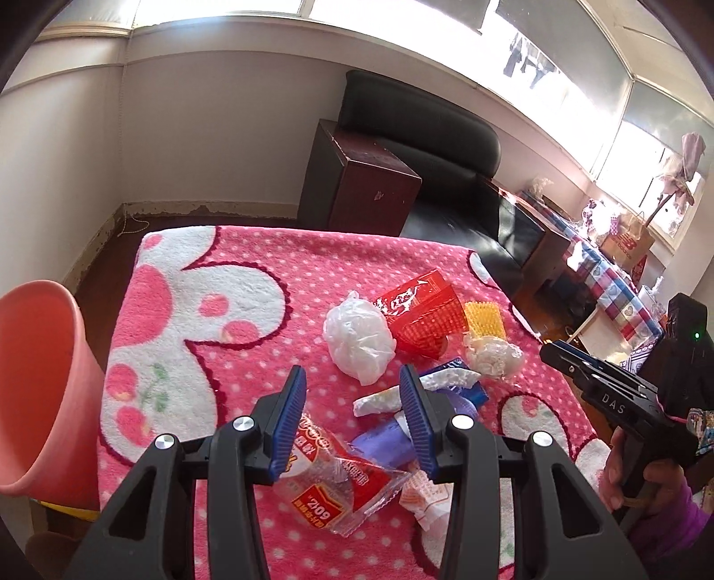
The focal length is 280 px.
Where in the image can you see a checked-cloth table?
[616, 285]

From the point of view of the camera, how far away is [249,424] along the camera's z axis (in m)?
0.08

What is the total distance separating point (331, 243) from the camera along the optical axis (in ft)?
1.15

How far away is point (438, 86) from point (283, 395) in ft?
4.52

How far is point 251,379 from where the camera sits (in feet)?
0.66

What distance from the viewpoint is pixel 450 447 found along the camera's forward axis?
6.9cm

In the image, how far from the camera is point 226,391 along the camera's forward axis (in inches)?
7.40

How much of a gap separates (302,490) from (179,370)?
0.446 feet

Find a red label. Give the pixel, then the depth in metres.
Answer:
[339, 486], 0.130 metres

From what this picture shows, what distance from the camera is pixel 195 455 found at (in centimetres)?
6.7

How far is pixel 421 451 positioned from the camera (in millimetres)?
77

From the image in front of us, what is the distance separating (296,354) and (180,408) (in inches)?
4.36

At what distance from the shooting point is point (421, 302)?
0.823 feet

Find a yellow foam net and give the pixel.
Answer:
[484,316]

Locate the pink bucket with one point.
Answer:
(40, 401)

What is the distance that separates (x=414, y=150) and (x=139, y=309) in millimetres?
1097

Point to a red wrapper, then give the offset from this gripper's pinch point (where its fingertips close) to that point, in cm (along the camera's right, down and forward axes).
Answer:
(424, 316), offset (6.2, -2.2, 11.2)

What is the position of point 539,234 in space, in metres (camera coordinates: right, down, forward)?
(0.646, -0.242, 0.787)

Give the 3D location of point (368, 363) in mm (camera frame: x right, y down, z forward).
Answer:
(10, 45, 199)

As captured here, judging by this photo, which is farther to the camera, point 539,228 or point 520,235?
point 520,235

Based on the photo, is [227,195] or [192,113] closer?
[192,113]

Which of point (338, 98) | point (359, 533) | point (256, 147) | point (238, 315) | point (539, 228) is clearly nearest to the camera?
point (359, 533)

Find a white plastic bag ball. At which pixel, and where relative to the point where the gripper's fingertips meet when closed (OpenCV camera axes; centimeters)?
(359, 339), offset (0.3, -0.8, 7.2)
